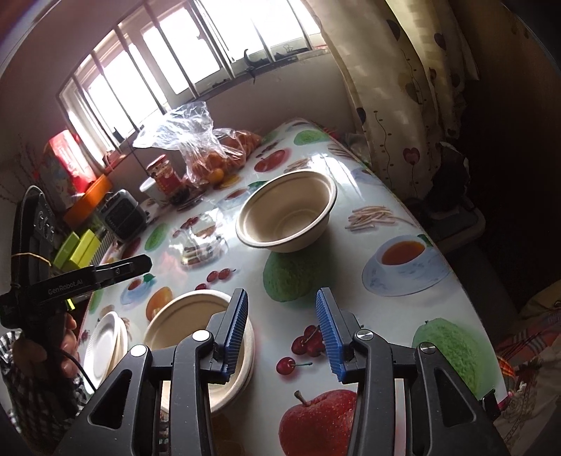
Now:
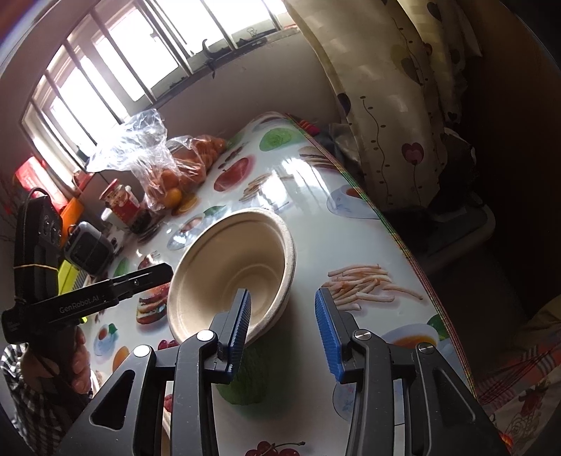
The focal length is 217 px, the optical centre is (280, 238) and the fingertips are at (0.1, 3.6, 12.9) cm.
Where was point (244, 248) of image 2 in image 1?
[293, 198]
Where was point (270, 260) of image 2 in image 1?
[312, 205]
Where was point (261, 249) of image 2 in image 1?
[306, 200]
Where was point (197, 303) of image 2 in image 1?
[257, 234]
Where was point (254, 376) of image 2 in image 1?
[303, 277]
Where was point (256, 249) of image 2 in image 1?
[301, 200]
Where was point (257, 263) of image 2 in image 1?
[301, 209]
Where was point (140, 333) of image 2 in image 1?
[186, 271]
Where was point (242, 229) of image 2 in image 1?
[293, 184]
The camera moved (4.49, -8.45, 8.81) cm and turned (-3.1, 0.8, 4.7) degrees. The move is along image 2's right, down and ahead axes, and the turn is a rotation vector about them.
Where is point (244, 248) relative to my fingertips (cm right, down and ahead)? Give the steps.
Same point in image 1: (293, 198)
Lens distortion: small
Corrected for the turn = (293, 198) rotated by (3.1, -0.8, -4.7) degrees = (286, 185)
Parallax in y = 185 − 248 = -63 px
Pixels from centre = 185 − 238 = -53 px
Depth = (focal length × move down − pixels from centre × move ahead) / parallax = (217 × (-8.45) − (-53) × 8.81) / (-63) = (-1833.65 − (-466.93)) / (-63) = -1366.72 / (-63) = 21.7 cm
Right of the camera = (x − centre x) × depth / focal length = (244 − 280) × 21.7 / 217 = -3.6 cm
Down from the camera = (y − centre y) × depth / focal length = (248 − 238) × 21.7 / 217 = 1.0 cm
Offset = (right, down, depth) − fingertips = (-3.6, 1.0, 21.7) − (0.1, 3.6, 12.9) = (-3.7, -2.6, 8.8) cm
Between the fingers? no
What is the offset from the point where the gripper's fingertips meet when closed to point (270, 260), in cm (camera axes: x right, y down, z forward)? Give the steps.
Same point in image 1: (312, 205)
Lens distortion: small
Corrected for the turn = (312, 205) rotated by (3.1, -0.8, -4.7) degrees = (306, 191)
Parallax in y = 191 − 260 = -69 px
Pixels from centre = 191 − 238 = -47 px
Depth = (focal length × move down − pixels from centre × move ahead) / parallax = (217 × (-8.45) − (-47) × 8.81) / (-69) = (-1833.65 − (-414.07)) / (-69) = -1419.58 / (-69) = 20.6 cm
Right of the camera = (x − centre x) × depth / focal length = (270 − 280) × 20.6 / 217 = -0.9 cm
Down from the camera = (y − centre y) × depth / focal length = (260 − 238) × 20.6 / 217 = 2.1 cm
Offset = (right, down, depth) − fingertips = (-0.9, 2.1, 20.6) − (0.1, 3.6, 12.9) = (-1.0, -1.5, 7.7) cm
Between the fingers? no
